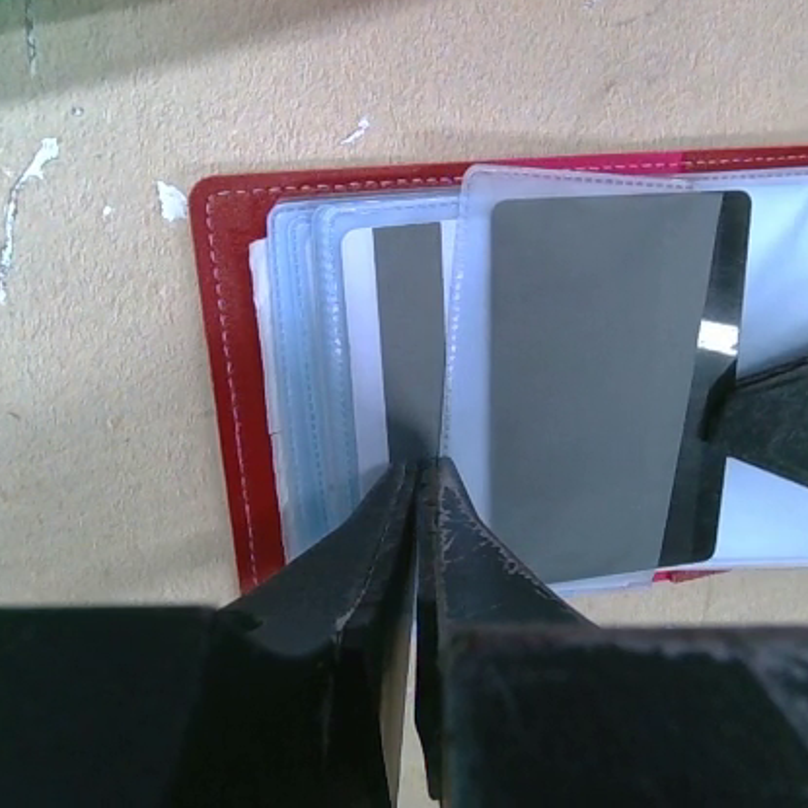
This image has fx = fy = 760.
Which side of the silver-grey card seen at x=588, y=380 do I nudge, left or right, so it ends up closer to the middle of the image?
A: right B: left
A: right

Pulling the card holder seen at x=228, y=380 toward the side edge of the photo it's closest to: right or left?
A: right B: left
B: left

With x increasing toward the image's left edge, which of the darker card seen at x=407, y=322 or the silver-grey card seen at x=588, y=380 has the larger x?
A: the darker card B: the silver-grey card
A: the darker card

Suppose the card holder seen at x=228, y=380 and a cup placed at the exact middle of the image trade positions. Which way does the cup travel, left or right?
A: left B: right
A: left

